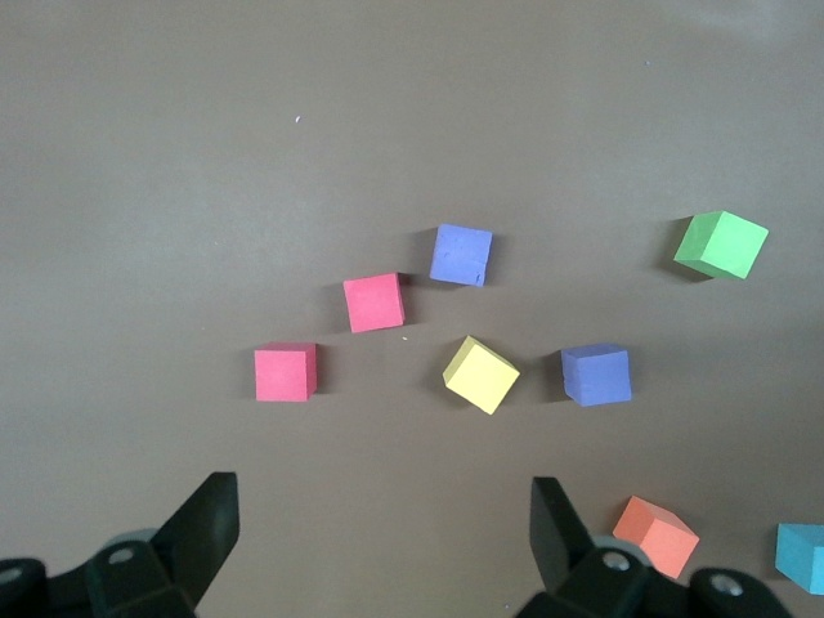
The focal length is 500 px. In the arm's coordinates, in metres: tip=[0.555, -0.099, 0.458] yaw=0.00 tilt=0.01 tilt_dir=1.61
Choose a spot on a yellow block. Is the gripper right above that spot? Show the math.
Yellow block: pixel (479, 374)
Going straight down, the gripper lands at: (408, 336)
Gap right in the image: about 0.081 m
Gap up in the image: about -0.038 m
Image right, in the arm's axes = (cos(yaw), sin(yaw)) = (cos(0.00), sin(0.00)) = (1.000, 0.000)
Image up, in the arm's axes = (-sin(yaw), cos(yaw)) = (0.000, 1.000)
Move = gap right * image right + gap up * image up = 0.081 * (1.000, 0.000) + (-0.038) * (0.000, 1.000) = (0.081, -0.038) m
New position = tip + move = (0.555, -0.099) + (0.081, -0.038) = (0.636, -0.137) m
Length of the move = sqrt(0.081^2 + (-0.038)^2) = 0.089 m
Lined up (within 0.02 m)? 0.089 >= 0.02, so no
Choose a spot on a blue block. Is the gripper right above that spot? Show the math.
Blue block: pixel (461, 247)
Going straight down, the gripper lands at: (408, 336)
Gap right in the image: about 0.062 m
Gap up in the image: about 0.106 m
Image right, in the arm's axes = (cos(yaw), sin(yaw)) = (cos(0.00), sin(0.00)) = (1.000, 0.000)
Image up, in the arm's axes = (-sin(yaw), cos(yaw)) = (0.000, 1.000)
Move = gap right * image right + gap up * image up = 0.062 * (1.000, 0.000) + 0.106 * (0.000, 1.000) = (0.062, 0.106) m
New position = tip + move = (0.555, -0.099) + (0.062, 0.106) = (0.617, 0.007) m
Length of the move = sqrt(0.062^2 + 0.106^2) = 0.123 m
Lined up (within 0.02 m)? 0.123 >= 0.02, so no
